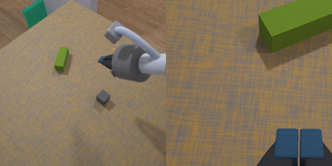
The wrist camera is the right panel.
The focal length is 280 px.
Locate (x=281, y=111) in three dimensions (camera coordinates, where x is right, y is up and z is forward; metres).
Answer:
(0.035, -0.031, 0.305)

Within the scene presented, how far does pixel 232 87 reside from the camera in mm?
321

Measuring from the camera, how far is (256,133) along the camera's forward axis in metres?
0.297

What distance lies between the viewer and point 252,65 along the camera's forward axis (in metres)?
0.332

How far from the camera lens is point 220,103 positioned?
0.314 metres

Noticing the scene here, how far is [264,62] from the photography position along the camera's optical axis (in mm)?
333

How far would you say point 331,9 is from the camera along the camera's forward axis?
1.054 ft

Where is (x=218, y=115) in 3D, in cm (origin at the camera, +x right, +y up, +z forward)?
(-3.2, -3.4, 30.8)

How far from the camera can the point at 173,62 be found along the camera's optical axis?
33.9cm

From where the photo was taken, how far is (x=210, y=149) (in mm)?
293

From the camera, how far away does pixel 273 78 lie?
32.4cm
